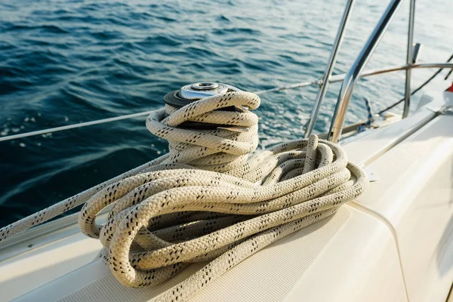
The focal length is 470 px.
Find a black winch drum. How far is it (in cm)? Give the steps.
Pixel: (197, 95)
Edge pixels: (164, 102), (240, 90)
Apparent span = sqrt((240 - 164)**2 + (102 - 90)**2) = 77 px
Actual span ~ 12.5 cm
Distance = focal length * actual span / apparent span = 470 * 12.5 / 77 = 76.3 cm
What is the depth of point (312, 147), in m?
0.954
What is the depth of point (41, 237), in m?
1.016
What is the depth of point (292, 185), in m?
0.799
